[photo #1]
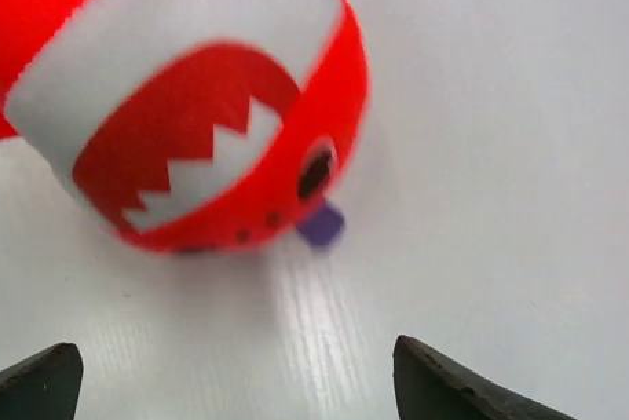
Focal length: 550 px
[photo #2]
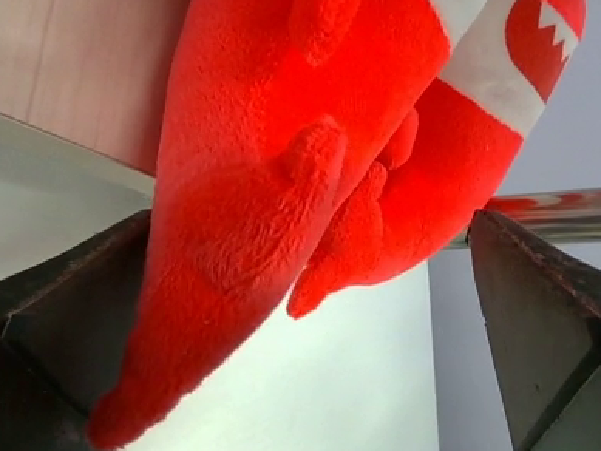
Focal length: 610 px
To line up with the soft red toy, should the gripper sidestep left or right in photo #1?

left

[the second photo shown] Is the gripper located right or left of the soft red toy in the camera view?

left

